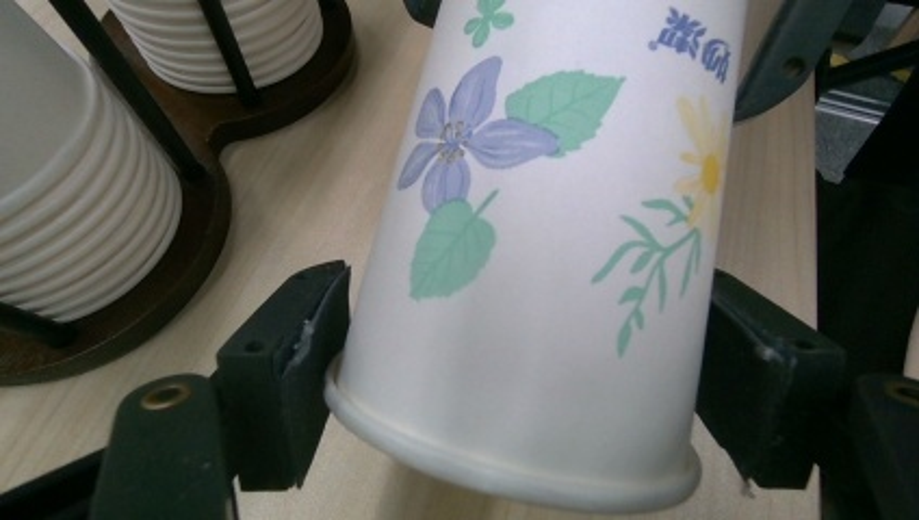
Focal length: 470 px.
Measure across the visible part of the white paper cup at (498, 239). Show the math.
Actual size ≈ 4.5 cm
Endpoints: (379, 228), (711, 260)
Size in the image = sqrt((711 - 379)^2 + (260 - 228)^2) = 334 px
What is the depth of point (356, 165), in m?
0.18
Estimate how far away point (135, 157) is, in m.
0.13
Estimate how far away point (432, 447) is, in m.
0.05
